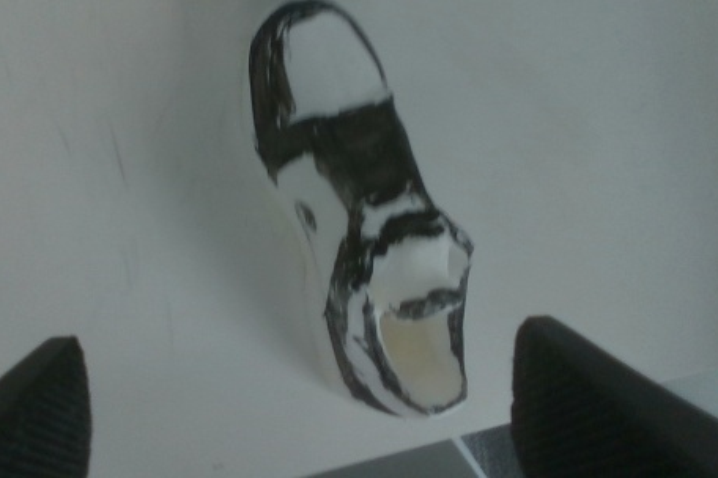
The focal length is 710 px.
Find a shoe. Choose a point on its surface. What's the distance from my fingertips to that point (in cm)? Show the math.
Where the fingertips would meet: at (316, 369), depth ≈ 11.9 cm
Shoe: at (389, 250), depth ≈ 22.9 cm
Ahead = object depth - fingertip depth = 22.9 - 11.9 = 11.0 cm
Right of the fingertips ≈ 2.7 cm
Down from the fingertips ≈ -1.2 cm
Total distance = √(ahead² + right² + down²) = √(11.0² + 2.7² + (-1.2)²) = 11.4 cm
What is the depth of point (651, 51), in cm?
34.0
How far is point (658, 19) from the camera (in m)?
0.342
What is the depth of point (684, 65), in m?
0.345
